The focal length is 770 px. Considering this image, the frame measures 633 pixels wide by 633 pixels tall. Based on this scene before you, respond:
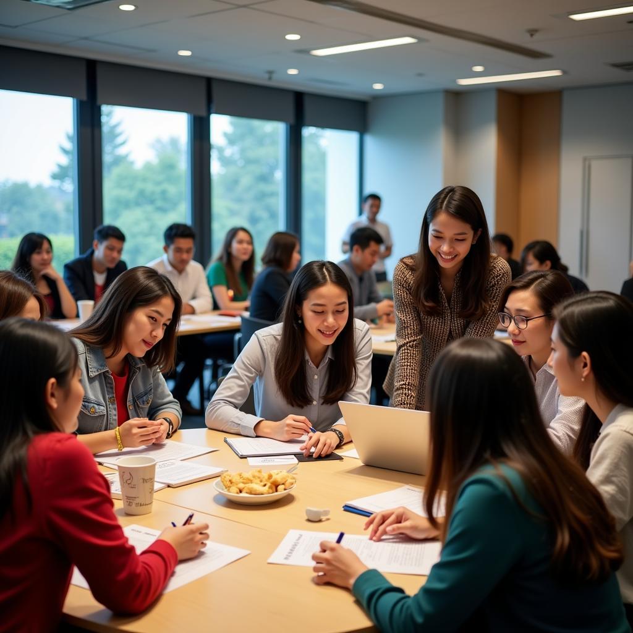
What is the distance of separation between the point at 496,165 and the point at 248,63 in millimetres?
3215

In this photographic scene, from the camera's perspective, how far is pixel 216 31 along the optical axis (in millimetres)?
5566

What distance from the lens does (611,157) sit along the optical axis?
848cm

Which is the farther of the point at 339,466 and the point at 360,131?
the point at 360,131

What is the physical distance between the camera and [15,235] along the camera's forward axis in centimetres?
629

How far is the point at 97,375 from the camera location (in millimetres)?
2369

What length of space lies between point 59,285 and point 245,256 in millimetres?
1541

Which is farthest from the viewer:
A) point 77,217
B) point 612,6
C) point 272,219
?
point 272,219

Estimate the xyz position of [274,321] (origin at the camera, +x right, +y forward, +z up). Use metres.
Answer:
(-0.26, 4.77, -0.03)

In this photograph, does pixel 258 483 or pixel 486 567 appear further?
pixel 258 483

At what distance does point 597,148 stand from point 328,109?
9.95 feet

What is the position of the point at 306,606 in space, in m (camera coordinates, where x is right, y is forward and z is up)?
(-0.02, 1.38, -0.52)

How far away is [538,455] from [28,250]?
15.0 feet

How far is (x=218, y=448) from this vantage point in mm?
2385

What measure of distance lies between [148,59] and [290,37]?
1560 millimetres

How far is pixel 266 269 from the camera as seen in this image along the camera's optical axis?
505 centimetres

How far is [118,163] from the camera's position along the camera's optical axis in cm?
693

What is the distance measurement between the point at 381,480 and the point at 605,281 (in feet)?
23.9

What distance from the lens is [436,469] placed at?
1.33 meters

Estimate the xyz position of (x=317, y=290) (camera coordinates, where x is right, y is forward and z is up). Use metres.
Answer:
(0.00, 2.62, 0.09)

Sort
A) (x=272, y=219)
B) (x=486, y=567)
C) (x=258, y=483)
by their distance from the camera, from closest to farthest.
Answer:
(x=486, y=567), (x=258, y=483), (x=272, y=219)

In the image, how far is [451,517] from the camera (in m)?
1.27

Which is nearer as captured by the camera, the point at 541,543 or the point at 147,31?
the point at 541,543
